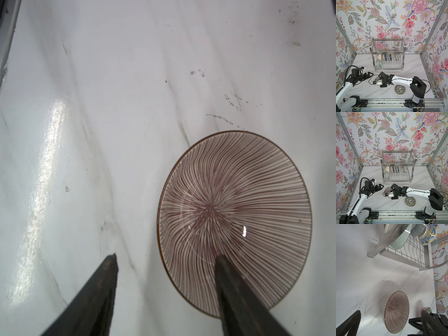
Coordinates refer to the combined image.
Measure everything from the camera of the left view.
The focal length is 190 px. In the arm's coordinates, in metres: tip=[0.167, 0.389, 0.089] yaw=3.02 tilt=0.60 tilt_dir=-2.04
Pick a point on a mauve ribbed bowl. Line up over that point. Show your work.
Mauve ribbed bowl: pixel (233, 215)
Where the gripper would land: (142, 227)
Offset right in the picture: about 0.083 m
Offset up in the picture: about 0.009 m
Picture right, in the arm's axes = (cos(yaw), sin(yaw)) = (cos(3.02), sin(3.02)) = (-0.993, 0.121)
Picture up, in the arm's axes = (-sin(yaw), cos(yaw)) = (-0.121, -0.993)
Move = offset right * picture right + offset up * picture up = 0.083 * (-0.993, 0.121) + 0.009 * (-0.121, -0.993) = (-0.084, 0.001) m
Target = tip + move = (0.167, 0.389) + (-0.084, 0.001) = (0.083, 0.390) m
Distance to move = sqrt((-0.084)^2 + 0.001^2) = 0.084 m
Lined up before the move (within 0.02 m)? 0.084 >= 0.02, so no
